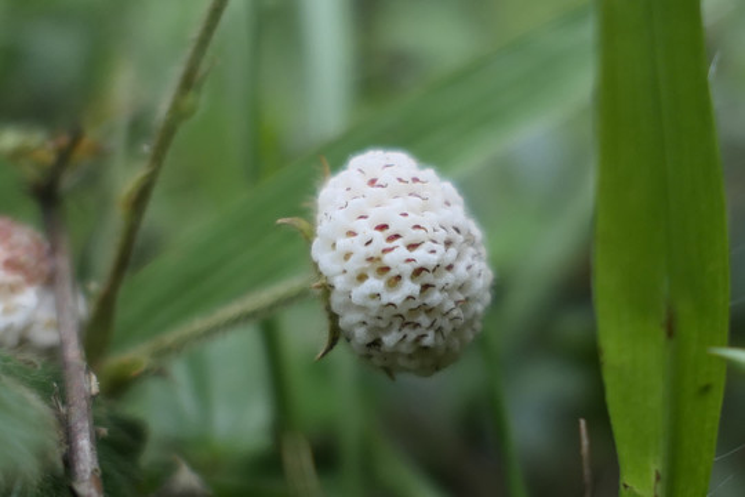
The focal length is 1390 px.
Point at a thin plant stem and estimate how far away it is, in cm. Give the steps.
Pixel: (197, 334)
Opposite edges: (101, 381), (311, 279)
Apparent span = sqrt((311 - 101)^2 + (381 - 279)^2) = 233 px
Real span ≈ 1.6 cm
Depth = focal length * real span / apparent span = 1390 * 1.6 / 233 = 9.5 cm
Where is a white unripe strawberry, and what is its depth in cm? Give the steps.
Pixel: (400, 264)
Opposite edges: (364, 153), (436, 369)
Apparent span = sqrt((436 - 364)^2 + (369 - 153)^2) = 228 px
Real span ≈ 1.4 cm
Depth = focal length * real span / apparent span = 1390 * 1.4 / 228 = 8.5 cm
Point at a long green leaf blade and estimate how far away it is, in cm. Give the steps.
Pixel: (409, 124)
Opposite edges: (119, 319), (587, 42)
Apparent span = sqrt((587 - 119)^2 + (319 - 42)^2) = 544 px
Real span ≈ 4.6 cm
Depth = focal length * real span / apparent span = 1390 * 4.6 / 544 = 11.8 cm
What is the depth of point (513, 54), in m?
0.125
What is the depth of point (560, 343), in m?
0.139
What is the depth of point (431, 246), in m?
0.085
